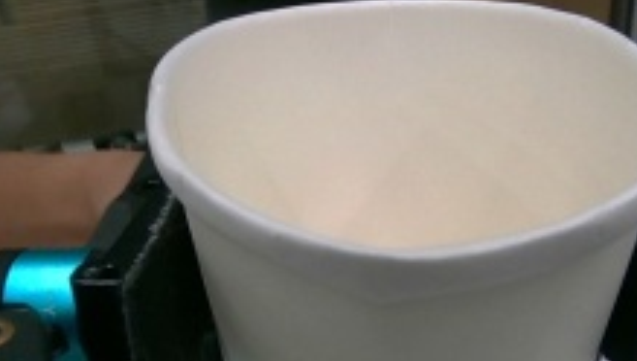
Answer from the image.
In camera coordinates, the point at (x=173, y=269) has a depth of 82 millimetres.
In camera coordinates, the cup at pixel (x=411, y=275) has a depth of 58 millimetres.
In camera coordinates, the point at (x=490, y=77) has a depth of 108 millimetres.
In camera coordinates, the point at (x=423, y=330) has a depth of 62 millimetres.
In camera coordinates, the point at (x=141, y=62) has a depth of 1584 millimetres.
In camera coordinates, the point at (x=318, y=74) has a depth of 108 millimetres.
